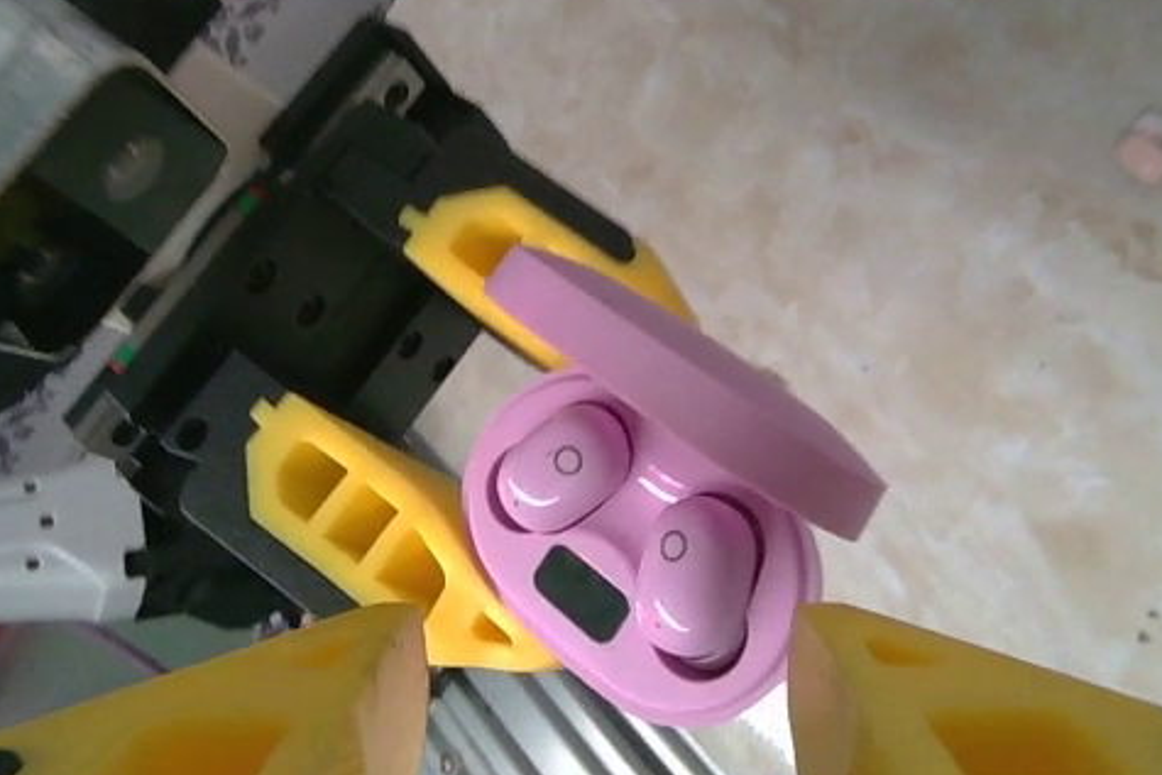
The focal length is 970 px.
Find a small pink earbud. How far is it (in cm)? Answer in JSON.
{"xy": [566, 465], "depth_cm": 13.9}
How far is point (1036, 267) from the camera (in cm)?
38.7
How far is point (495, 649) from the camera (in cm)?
14.6
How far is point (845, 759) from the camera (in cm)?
7.4
